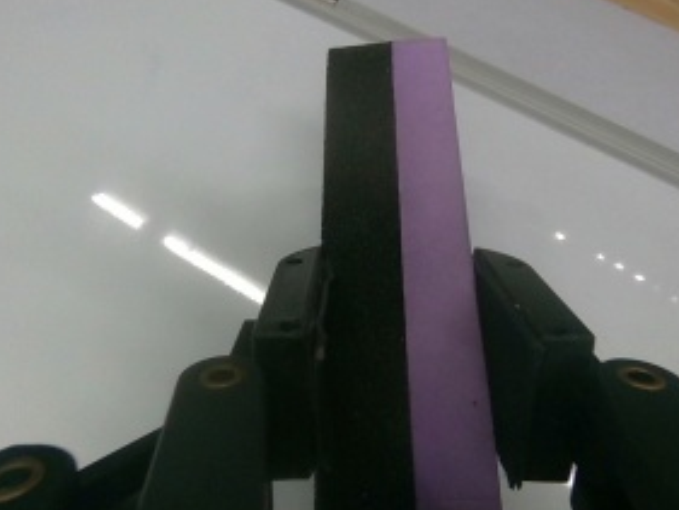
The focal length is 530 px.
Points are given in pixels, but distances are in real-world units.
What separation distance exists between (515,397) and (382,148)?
6.6 centimetres

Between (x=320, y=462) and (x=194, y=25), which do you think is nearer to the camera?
(x=320, y=462)

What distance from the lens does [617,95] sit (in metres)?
0.23

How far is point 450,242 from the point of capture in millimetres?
98

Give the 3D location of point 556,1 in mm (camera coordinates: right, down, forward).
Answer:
(111, -129, 266)

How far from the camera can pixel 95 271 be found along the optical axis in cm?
15.2

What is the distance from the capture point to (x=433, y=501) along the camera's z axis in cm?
7.6

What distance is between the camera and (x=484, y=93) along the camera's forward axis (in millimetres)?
209

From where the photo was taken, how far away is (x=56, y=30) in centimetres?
19.9

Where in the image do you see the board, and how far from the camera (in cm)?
(18, 158), 16.8 cm

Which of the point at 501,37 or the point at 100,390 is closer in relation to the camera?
the point at 100,390

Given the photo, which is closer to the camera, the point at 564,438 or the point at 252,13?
the point at 564,438

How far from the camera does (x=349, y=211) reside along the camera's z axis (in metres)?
0.11

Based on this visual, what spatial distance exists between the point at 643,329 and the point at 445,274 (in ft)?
0.34

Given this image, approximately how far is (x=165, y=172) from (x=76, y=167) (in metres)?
0.03

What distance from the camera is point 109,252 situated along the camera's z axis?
6.11 inches

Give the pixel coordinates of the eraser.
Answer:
[428,158]

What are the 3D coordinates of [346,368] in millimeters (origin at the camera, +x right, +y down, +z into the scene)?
(1, 19, 87)
